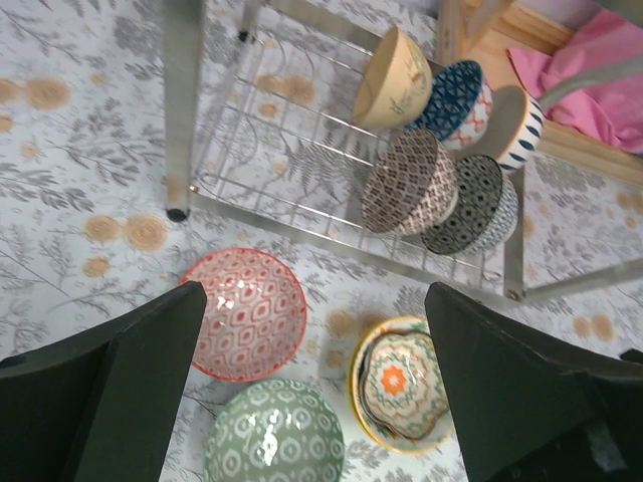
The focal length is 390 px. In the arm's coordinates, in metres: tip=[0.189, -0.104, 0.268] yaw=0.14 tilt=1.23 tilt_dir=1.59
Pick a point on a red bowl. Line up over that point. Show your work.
Red bowl: pixel (253, 326)
Where the gripper would land: (236, 346)
Gap right in the picture ≈ 0.016 m
Gap up in the picture ≈ 0.020 m
Picture right, in the arm's axes = (cos(yaw), sin(yaw)) = (cos(0.14), sin(0.14)) = (0.990, 0.140)
Picture up, in the arm's axes = (-sin(yaw), cos(yaw)) = (-0.140, 0.990)
Move = gap right × picture right + gap up × picture up = 0.016 × (0.990, 0.140) + 0.020 × (-0.140, 0.990) = (0.013, 0.022) m
Goal = tip + move = (0.189, -0.104) + (0.013, 0.022) = (0.202, -0.082) m
Length of the move = √(0.013² + 0.022²) = 0.026 m
Lined up before moving (within 0.02 m)? 0.026 ≥ 0.02, so no
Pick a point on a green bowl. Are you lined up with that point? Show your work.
Green bowl: pixel (277, 432)
Where the gripper would land: (236, 346)
Gap right in the picture ≈ 0.037 m
Gap up in the picture ≈ -0.074 m
Picture right, in the arm's axes = (cos(yaw), sin(yaw)) = (cos(0.14), sin(0.14)) = (0.990, 0.140)
Picture up, in the arm's axes = (-sin(yaw), cos(yaw)) = (-0.140, 0.990)
Move = gap right × picture right + gap up × picture up = 0.037 × (0.990, 0.140) + (-0.074) × (-0.140, 0.990) = (0.047, -0.068) m
Goal = tip + move = (0.189, -0.104) + (0.047, -0.068) = (0.236, -0.172) m
Length of the move = √(0.047² + (-0.068)²) = 0.083 m
Lined up (within 0.02 m)? 0.083 ≥ 0.02, so no
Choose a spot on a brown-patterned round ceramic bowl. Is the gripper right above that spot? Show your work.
Brown-patterned round ceramic bowl: pixel (409, 196)
Where the gripper would land: (236, 346)
Gap right in the picture ≈ 0.141 m
Gap up in the picture ≈ 0.135 m
Picture right, in the arm's axes = (cos(yaw), sin(yaw)) = (cos(0.14), sin(0.14)) = (0.990, 0.140)
Picture up, in the arm's axes = (-sin(yaw), cos(yaw)) = (-0.140, 0.990)
Move = gap right × picture right + gap up × picture up = 0.141 × (0.990, 0.140) + 0.135 × (-0.140, 0.990) = (0.121, 0.153) m
Goal = tip + move = (0.189, -0.104) + (0.121, 0.153) = (0.310, 0.049) m
Length of the move = √(0.121² + 0.153²) = 0.195 m
Lined up (within 0.02 m)? 0.195 ≥ 0.02, so no
